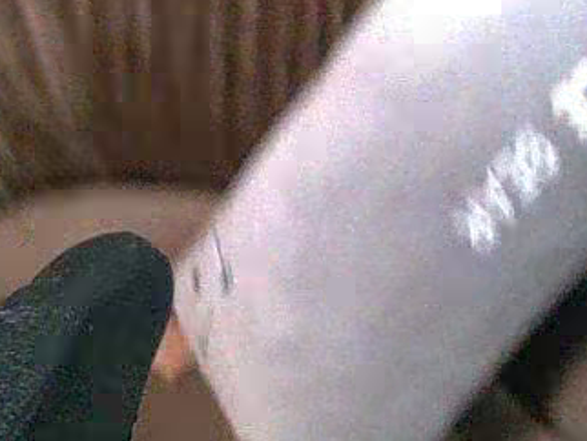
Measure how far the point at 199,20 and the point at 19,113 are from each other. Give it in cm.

17.9 centimetres.

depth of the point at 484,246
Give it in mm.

436 millimetres.

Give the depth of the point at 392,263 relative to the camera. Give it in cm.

46.2 centimetres.

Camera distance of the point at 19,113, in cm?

66.3 centimetres.

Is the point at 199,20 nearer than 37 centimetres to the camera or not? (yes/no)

No.

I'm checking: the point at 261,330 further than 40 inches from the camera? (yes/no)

No.

